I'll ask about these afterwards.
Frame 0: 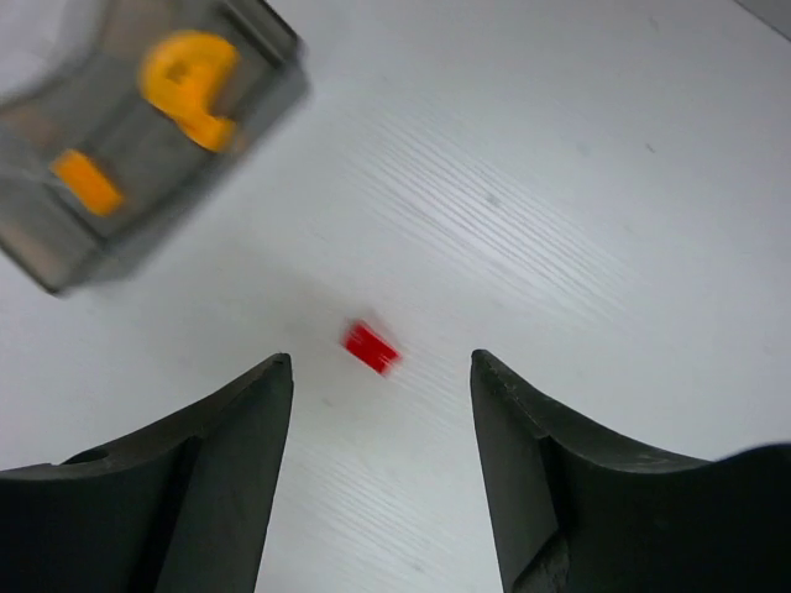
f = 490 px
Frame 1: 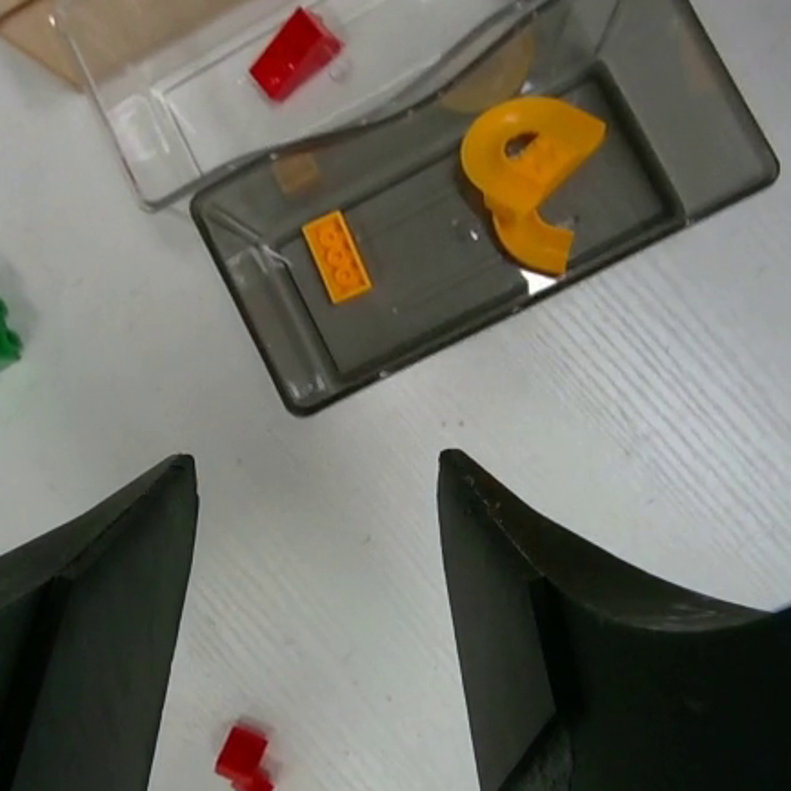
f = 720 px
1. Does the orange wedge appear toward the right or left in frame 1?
right
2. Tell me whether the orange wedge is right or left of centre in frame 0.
left
